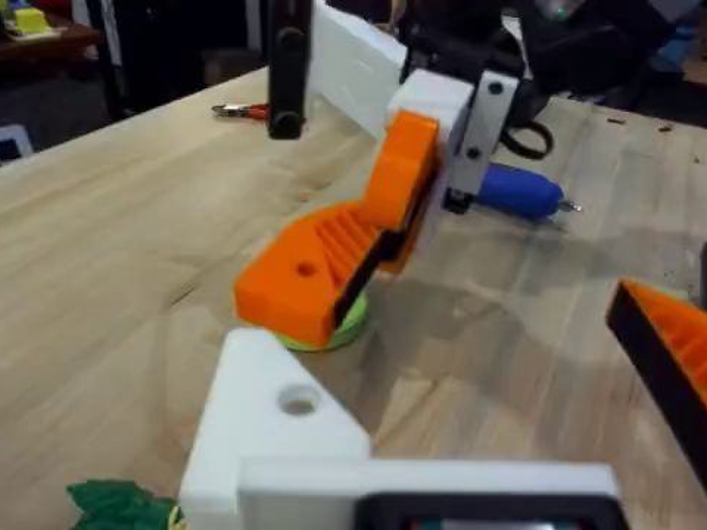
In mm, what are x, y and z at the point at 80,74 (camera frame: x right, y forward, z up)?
(-1812, 3617, 1266)

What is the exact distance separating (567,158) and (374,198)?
22.22 inches

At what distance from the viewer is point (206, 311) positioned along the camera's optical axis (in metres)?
0.422

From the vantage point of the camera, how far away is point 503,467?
4.03 inches

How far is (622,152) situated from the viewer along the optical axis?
733mm

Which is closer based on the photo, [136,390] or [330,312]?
[330,312]

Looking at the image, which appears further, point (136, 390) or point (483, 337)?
point (483, 337)

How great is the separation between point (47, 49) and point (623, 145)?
1373 mm

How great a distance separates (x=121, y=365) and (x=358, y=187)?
0.324 m

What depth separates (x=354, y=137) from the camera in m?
0.719

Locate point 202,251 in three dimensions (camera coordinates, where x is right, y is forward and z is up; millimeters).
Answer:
(-136, 488, 13)

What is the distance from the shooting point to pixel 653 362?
188 mm

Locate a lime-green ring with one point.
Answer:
[348, 324]

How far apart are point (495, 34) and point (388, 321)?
219mm

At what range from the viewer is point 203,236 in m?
0.508

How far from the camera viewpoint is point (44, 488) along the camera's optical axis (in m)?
0.298

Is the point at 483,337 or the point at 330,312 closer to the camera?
the point at 330,312

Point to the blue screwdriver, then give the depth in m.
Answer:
(517, 189), 0.549 m

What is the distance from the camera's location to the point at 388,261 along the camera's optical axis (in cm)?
25.5
